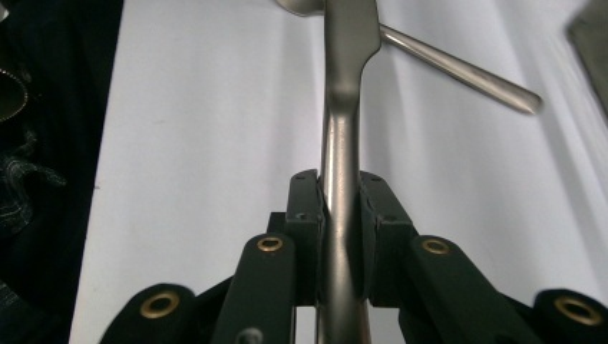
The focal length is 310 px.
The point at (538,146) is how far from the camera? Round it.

About 0.16m

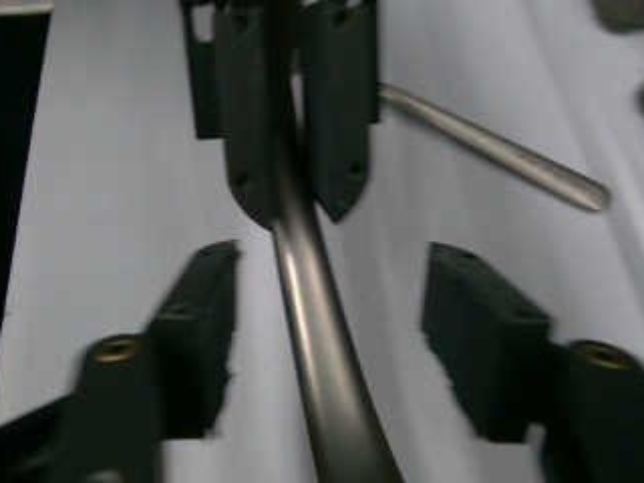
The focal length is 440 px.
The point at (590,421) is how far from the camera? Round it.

About 0.05m

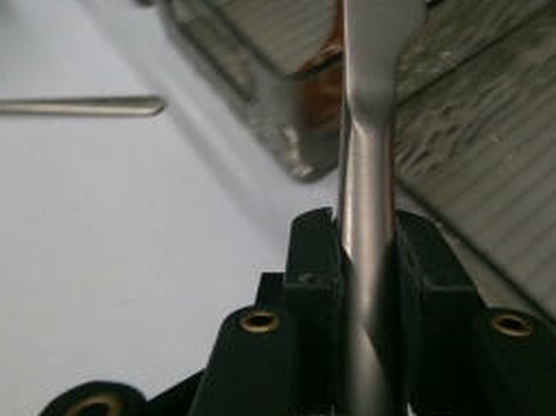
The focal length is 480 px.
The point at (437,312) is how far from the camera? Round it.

About 0.07m

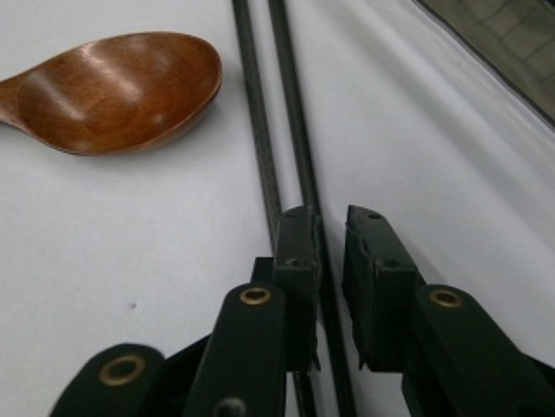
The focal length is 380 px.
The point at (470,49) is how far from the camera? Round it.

About 0.13m

